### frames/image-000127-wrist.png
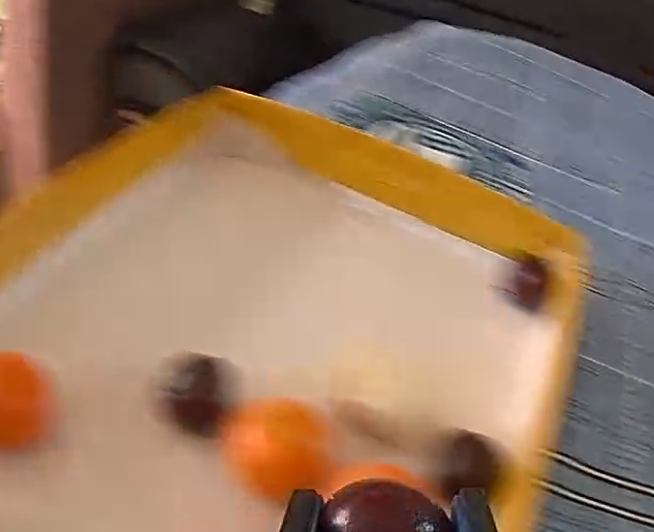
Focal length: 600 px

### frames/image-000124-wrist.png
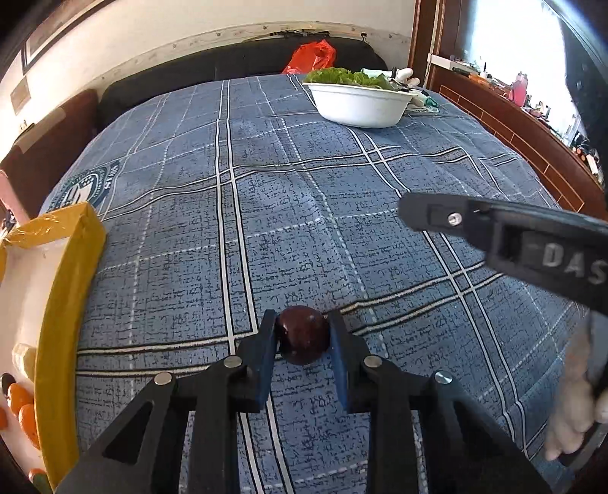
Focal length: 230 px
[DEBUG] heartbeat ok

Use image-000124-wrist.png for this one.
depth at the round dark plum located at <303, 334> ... 10.3 cm
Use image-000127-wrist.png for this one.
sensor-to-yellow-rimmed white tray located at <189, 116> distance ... 33.3 cm
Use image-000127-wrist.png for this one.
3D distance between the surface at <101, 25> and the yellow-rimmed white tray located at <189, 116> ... 110.8 cm
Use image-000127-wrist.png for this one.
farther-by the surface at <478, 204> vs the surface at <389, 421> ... 10.6 cm
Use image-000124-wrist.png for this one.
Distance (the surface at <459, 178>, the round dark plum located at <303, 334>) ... 25.0 cm
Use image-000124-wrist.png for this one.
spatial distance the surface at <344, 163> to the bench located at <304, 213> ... 8.6 cm
